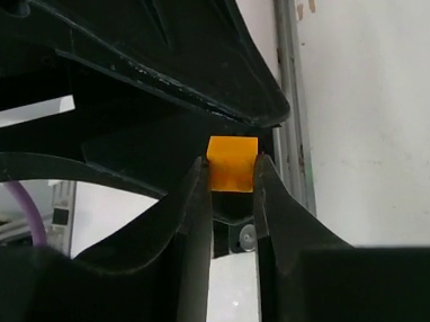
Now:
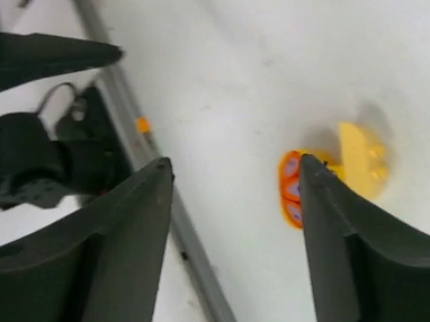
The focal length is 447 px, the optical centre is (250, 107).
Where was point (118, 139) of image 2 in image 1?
[273, 150]
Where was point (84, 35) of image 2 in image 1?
[273, 39]
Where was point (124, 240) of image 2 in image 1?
on the gripper
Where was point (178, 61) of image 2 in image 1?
[363, 105]
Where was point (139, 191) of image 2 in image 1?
on the gripper
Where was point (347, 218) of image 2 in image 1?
on the gripper
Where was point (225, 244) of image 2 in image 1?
hidden
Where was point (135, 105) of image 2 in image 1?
[301, 126]
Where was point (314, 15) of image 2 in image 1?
out of view
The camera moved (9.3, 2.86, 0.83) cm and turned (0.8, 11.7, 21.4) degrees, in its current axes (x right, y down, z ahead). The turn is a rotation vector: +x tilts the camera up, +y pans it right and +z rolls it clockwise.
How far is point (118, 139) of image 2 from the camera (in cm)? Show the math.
Match in image 1: (273, 150)
Lens distortion: small
Corrected for the turn = (273, 150) rotated by (-0.8, -11.7, -21.4) degrees = (199, 162)
Parallax in x = 199 − 118 = 81 px
Pixels from centre = 199 − 250 = -51 px
Depth = (focal length × move right − pixels from centre × move ahead) / parallax = (447 × 9.3 − (-51) × 0.83) / 81 = (4157.1 − (-42.33)) / 81 = 4199.43 / 81 = 51.8 cm
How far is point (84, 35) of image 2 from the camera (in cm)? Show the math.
Match in image 1: (273, 39)
Lens distortion: small
Corrected for the turn = (273, 39) rotated by (-0.8, -11.7, -21.4) degrees = (158, 58)
Parallax in x = 158 − 84 = 74 px
Pixels from centre = 158 − 250 = -92 px
Depth = (focal length × move right − pixels from centre × move ahead) / parallax = (447 × 9.3 − (-92) × 0.83) / 74 = (4157.1 − (-76.36)) / 74 = 4233.46 / 74 = 57.2 cm
